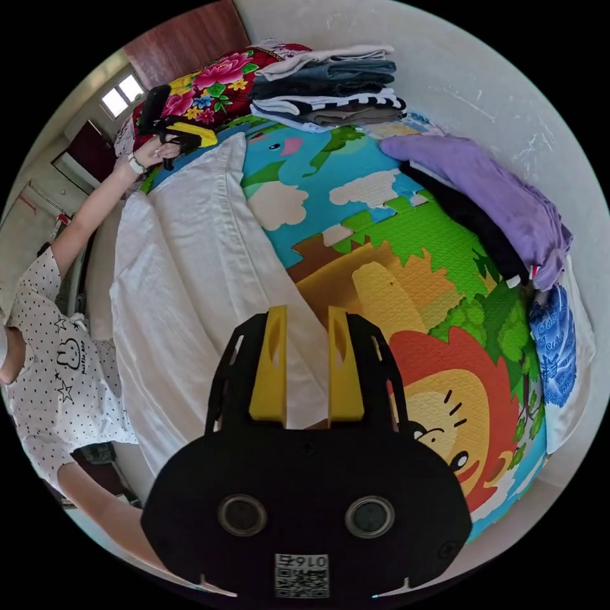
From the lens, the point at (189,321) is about 10.1 in away.
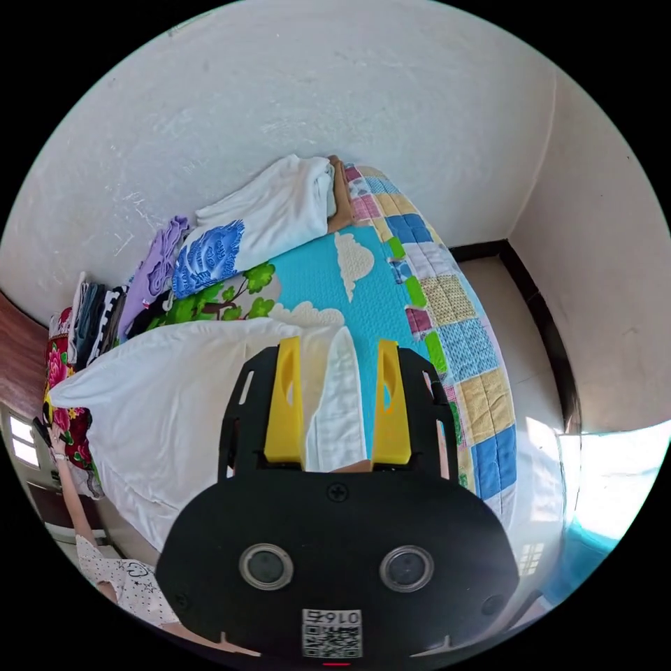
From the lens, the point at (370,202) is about 16.4 in away.
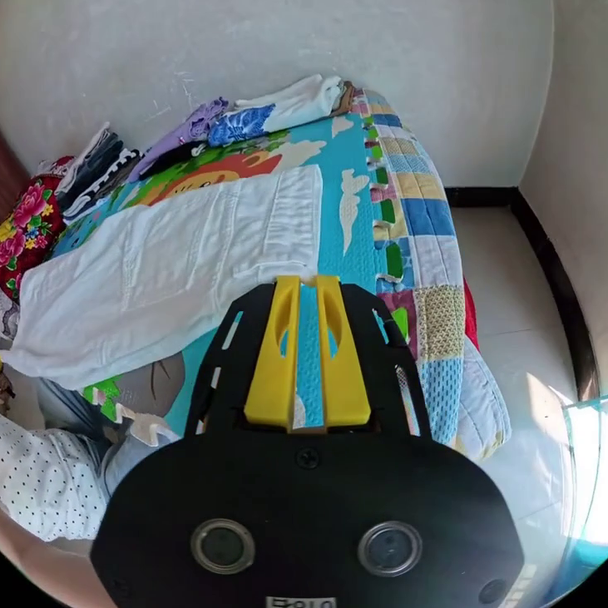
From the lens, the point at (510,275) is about 41.6 in away.
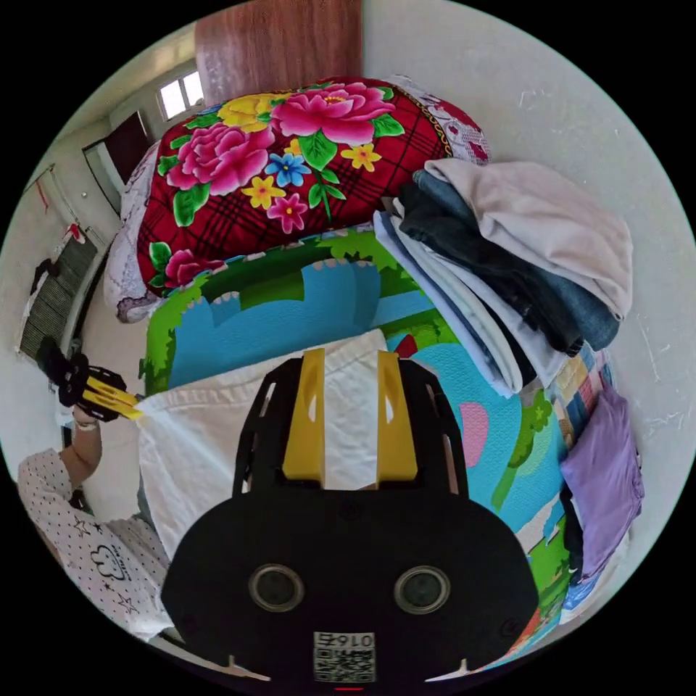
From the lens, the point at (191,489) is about 8.6 in away.
